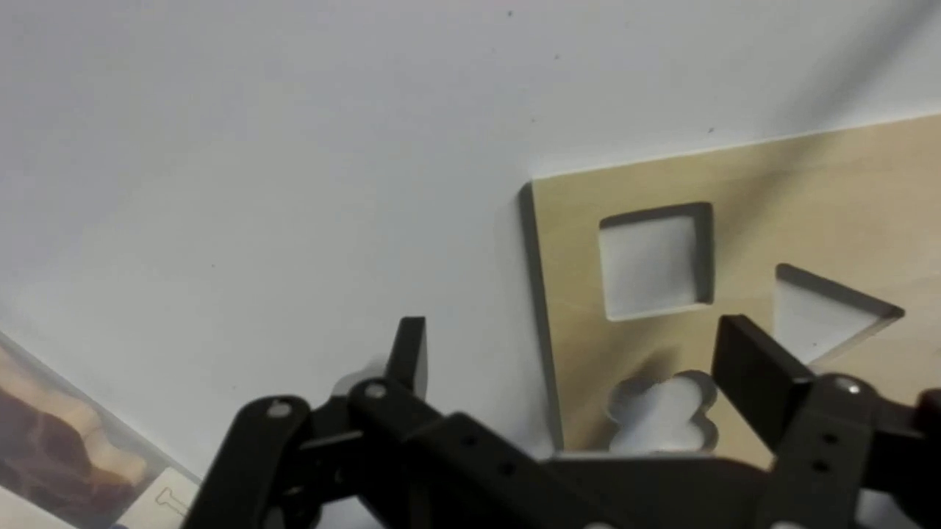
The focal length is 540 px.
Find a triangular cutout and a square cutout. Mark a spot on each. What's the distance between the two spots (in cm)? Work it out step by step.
Triangular cutout: pixel (828, 314), depth: about 17.7 cm
Square cutout: pixel (655, 241), depth: about 16.9 cm
Offset in the image plane: about 6.4 cm
Depth offset = 17.7 - 16.9 = 0.8 cm
Total distance = sqrt(offset in the image plane^2 + depth offset^2) = sqrt(6.4^2 + 0.8^2) = 6.4 cm
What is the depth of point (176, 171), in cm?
16.4
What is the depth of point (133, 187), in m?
0.166
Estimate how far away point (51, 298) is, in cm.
17.8
